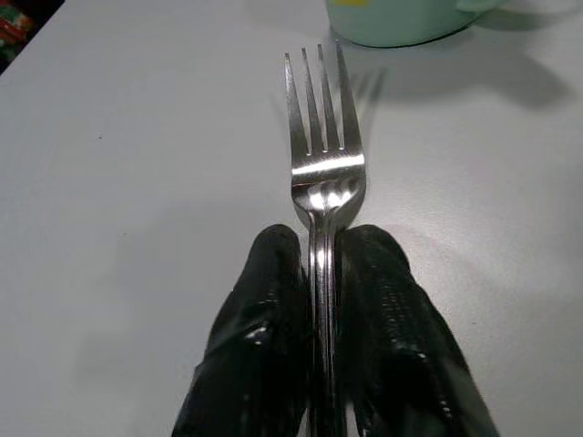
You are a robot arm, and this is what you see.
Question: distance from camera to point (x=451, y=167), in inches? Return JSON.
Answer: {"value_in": 4.5}

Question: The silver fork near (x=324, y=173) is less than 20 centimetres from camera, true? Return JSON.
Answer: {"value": true}

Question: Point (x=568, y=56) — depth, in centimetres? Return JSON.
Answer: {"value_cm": 12.5}

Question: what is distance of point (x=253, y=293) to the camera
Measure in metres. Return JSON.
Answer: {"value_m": 0.072}

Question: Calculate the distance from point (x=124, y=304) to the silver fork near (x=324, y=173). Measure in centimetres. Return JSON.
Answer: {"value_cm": 7.7}

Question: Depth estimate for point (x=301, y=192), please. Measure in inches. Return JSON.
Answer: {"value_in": 4.5}

